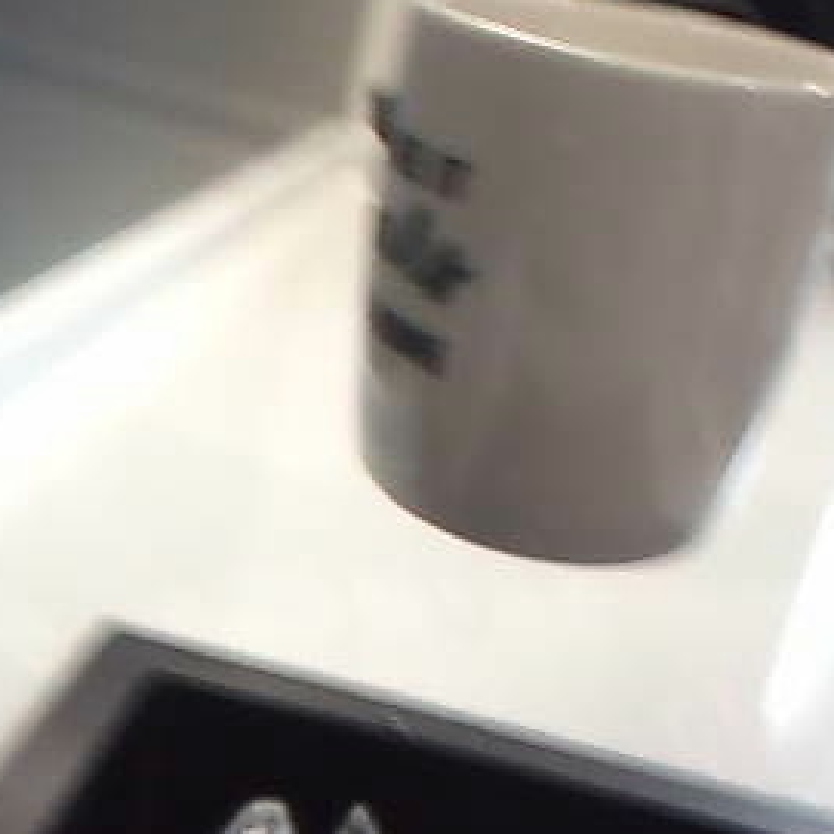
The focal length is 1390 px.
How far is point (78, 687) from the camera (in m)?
0.47
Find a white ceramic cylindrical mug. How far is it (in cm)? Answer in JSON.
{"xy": [617, 183], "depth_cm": 23.3}
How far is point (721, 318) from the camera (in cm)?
24.7
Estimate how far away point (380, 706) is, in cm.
50.0
